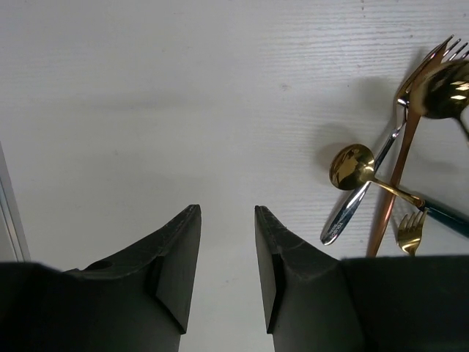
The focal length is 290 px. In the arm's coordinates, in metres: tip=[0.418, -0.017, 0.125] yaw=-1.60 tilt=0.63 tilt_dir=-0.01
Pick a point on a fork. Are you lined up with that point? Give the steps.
Fork: at (409, 234)
Going straight down, the gripper lands at: (231, 167)
Gap right in the picture ≈ 0.167 m
Gap up in the picture ≈ -0.065 m
Picture right, in the arm's axes = (cos(yaw), sin(yaw)) = (cos(-1.60), sin(-1.60)) = (-0.029, -1.000)
Picture up, in the arm's axes = (-sin(yaw), cos(yaw)) = (1.000, -0.029)
Move = gap right * picture right + gap up * picture up = 0.167 * (-0.029, -1.000) + (-0.065) * (1.000, -0.029) = (-0.070, -0.165) m
Goal = tip + move = (0.418, -0.017) + (-0.070, -0.165) = (0.348, -0.182) m
Length of the move = sqrt((-0.070)^2 + (-0.165)^2) = 0.179 m
Lined up (within 0.02 m)? 0.179 >= 0.02, so no
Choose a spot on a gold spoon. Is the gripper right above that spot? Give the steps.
Gold spoon: at (352, 166)
Going straight down, the gripper lands at: (231, 167)
Gap right in the picture ≈ 0.094 m
Gap up in the picture ≈ 0.007 m
Picture right, in the arm's axes = (cos(yaw), sin(yaw)) = (cos(-1.60), sin(-1.60)) = (-0.029, -1.000)
Picture up, in the arm's axes = (-sin(yaw), cos(yaw)) = (1.000, -0.029)
Move = gap right * picture right + gap up * picture up = 0.094 * (-0.029, -1.000) + 0.007 * (1.000, -0.029) = (0.004, -0.094) m
Goal = tip + move = (0.418, -0.017) + (0.004, -0.094) = (0.422, -0.111) m
Length of the move = sqrt(0.004^2 + (-0.094)^2) = 0.094 m
Lined up (within 0.02 m)? 0.094 >= 0.02, so no
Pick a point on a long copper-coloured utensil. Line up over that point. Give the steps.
Long copper-coloured utensil: at (385, 208)
Going straight down, the gripper lands at: (231, 167)
Gap right in the picture ≈ 0.140 m
Gap up in the picture ≈ -0.039 m
Picture right, in the arm's axes = (cos(yaw), sin(yaw)) = (cos(-1.60), sin(-1.60)) = (-0.029, -1.000)
Picture up, in the arm's axes = (-sin(yaw), cos(yaw)) = (1.000, -0.029)
Move = gap right * picture right + gap up * picture up = 0.140 * (-0.029, -1.000) + (-0.039) * (1.000, -0.029) = (-0.043, -0.139) m
Goal = tip + move = (0.418, -0.017) + (-0.043, -0.139) = (0.375, -0.156) m
Length of the move = sqrt((-0.043)^2 + (-0.139)^2) = 0.145 m
Lined up to begin with (within 0.02 m)? 0.145 >= 0.02, so no
